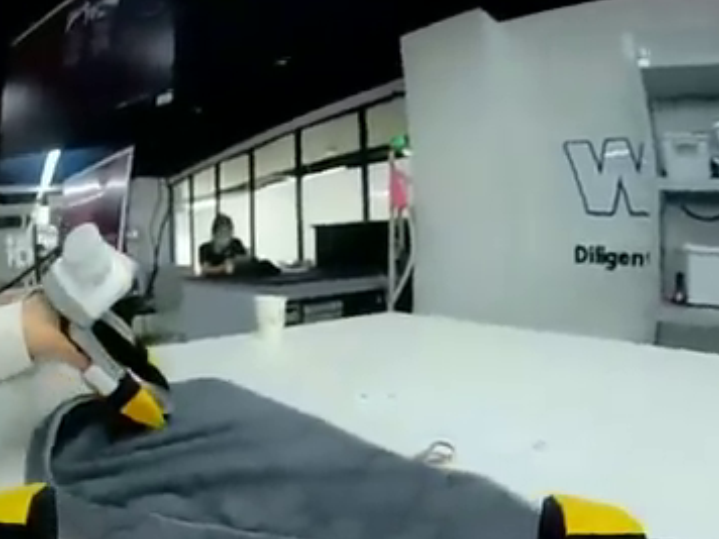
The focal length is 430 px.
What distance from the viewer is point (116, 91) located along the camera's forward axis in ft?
1.979

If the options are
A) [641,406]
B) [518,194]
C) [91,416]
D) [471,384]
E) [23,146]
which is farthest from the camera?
[518,194]

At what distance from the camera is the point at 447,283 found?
2.927m

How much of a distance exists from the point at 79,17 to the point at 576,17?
9.020 ft

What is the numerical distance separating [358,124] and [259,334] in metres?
3.684

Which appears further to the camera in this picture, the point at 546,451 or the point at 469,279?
the point at 469,279

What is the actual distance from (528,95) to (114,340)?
276.3 cm

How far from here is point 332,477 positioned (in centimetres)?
30.9

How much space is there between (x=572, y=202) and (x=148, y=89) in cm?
242.9

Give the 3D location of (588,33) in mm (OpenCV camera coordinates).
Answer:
(1512, -1494, 2120)

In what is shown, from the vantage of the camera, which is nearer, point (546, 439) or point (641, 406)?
point (546, 439)

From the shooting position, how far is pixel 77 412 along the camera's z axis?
1.138ft

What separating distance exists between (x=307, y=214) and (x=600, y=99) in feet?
11.088

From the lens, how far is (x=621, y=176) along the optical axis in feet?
7.021

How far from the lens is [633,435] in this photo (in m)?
0.366

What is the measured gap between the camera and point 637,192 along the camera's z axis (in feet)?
6.811

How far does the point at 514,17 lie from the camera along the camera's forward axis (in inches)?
95.53

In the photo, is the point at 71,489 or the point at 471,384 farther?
the point at 471,384

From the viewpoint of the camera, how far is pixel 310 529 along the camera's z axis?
236mm

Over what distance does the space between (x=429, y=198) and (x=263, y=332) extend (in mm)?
2275

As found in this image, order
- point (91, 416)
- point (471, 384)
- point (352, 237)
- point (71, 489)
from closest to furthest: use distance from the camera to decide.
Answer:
1. point (71, 489)
2. point (91, 416)
3. point (471, 384)
4. point (352, 237)

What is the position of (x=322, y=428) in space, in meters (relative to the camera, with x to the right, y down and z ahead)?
(-0.035, 0.161, 0.409)

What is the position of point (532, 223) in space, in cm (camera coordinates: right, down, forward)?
(110.1, -30.4, 255.0)
